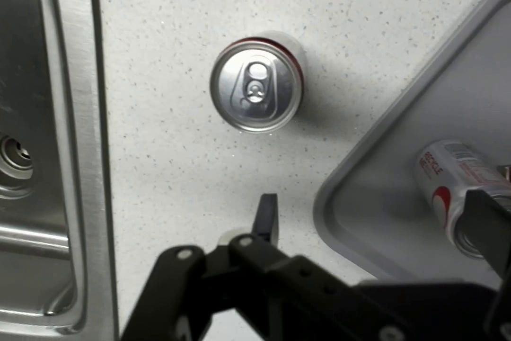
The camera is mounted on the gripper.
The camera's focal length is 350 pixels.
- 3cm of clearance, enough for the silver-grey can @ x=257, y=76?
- no
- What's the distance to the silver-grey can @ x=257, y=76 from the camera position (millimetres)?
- 199mm
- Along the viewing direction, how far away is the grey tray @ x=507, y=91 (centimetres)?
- 30.0cm
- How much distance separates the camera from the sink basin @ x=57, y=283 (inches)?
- 17.5in
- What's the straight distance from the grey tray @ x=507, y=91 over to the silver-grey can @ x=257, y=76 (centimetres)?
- 22.8cm
